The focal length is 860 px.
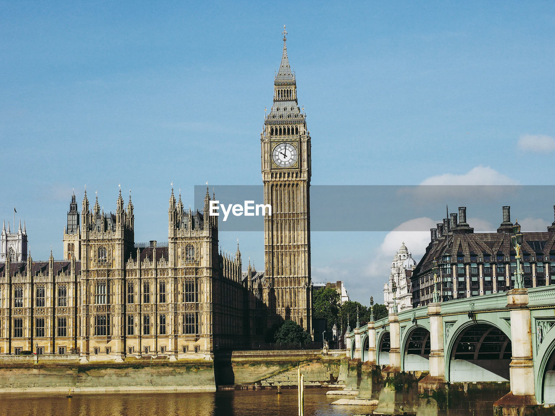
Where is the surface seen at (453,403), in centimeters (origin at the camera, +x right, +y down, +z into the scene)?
(1344, 1489, 6562)

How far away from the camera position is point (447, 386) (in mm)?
65750

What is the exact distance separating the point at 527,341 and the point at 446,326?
17142 mm

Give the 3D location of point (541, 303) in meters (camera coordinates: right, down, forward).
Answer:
(14.43, 5.22, 47.00)

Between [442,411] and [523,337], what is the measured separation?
62.9 ft

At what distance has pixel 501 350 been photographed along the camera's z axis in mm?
68750

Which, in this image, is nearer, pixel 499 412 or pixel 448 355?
pixel 499 412

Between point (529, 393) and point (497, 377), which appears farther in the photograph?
point (497, 377)

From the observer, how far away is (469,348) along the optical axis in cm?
7106

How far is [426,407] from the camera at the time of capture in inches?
2657

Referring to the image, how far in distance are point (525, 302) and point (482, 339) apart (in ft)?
56.2

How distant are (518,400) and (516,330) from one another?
398cm

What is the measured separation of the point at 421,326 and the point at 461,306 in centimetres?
1385

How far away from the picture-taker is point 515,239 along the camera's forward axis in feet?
177

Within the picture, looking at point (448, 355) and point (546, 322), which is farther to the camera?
point (448, 355)

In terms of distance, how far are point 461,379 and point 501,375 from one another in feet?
11.1

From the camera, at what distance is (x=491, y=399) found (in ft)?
213

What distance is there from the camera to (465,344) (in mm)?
72938

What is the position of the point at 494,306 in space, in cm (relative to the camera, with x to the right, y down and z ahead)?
(1340, 608, 5303)

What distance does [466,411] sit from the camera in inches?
2564

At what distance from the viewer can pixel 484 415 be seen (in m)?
63.7
